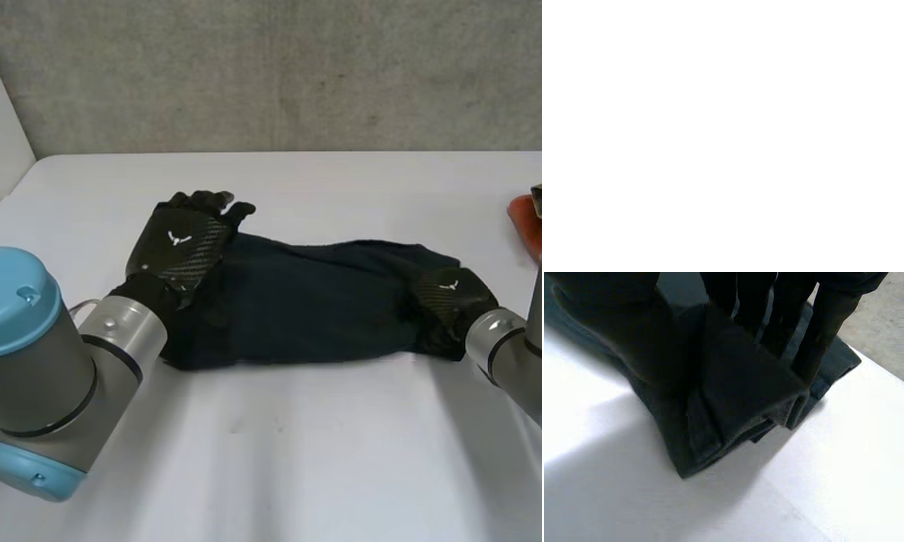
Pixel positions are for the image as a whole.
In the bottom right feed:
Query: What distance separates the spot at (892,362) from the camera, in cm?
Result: 50.9
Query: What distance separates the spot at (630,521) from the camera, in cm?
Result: 18.1
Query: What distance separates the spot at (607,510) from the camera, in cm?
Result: 18.2
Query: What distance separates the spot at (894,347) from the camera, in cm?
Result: 49.9
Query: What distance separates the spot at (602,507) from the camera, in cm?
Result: 18.2
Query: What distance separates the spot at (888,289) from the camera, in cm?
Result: 47.2
